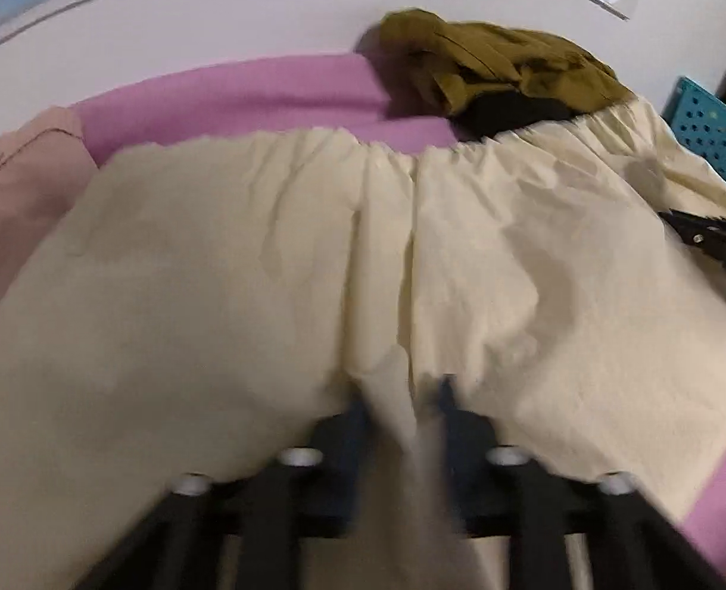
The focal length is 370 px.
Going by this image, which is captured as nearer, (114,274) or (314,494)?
(314,494)

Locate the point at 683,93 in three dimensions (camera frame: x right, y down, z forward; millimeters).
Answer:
(656, -430, 458)

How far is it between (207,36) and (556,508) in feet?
1.204

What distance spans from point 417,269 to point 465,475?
0.101 metres

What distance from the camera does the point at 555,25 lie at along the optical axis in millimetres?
335

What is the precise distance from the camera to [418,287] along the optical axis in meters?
0.156

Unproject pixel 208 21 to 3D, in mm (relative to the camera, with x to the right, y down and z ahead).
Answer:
(-138, -228, 227)

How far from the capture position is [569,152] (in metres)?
0.230

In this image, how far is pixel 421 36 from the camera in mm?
269

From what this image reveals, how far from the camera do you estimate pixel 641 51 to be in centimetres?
38.7

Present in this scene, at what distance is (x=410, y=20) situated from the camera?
0.873 feet

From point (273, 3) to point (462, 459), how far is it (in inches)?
13.71

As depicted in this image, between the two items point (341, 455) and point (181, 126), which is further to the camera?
point (181, 126)

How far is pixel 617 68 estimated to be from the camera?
0.412 metres

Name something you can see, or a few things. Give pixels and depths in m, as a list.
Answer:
- pink blanket (256,92): 0.283 m
- cream garment (292,268): 0.153 m

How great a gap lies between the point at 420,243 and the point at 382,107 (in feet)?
0.756

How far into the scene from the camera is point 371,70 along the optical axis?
321mm

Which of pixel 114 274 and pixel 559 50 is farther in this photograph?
pixel 559 50
